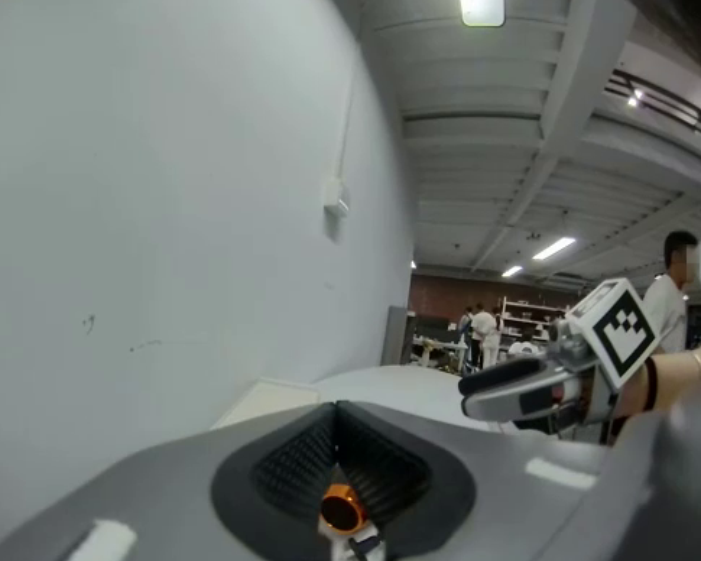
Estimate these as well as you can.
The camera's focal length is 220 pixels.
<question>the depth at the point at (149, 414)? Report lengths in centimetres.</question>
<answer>It's 20.2 cm away.</answer>
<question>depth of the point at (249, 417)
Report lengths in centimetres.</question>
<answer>About 28.4 cm from the camera.</answer>
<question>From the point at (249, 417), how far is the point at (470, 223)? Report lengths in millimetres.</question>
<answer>Close to 3766 mm.</answer>
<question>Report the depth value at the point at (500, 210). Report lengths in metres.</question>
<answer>2.785 m from the camera.</answer>
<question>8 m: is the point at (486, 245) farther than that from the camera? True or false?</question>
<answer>false</answer>
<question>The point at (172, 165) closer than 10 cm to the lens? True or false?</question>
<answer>false</answer>
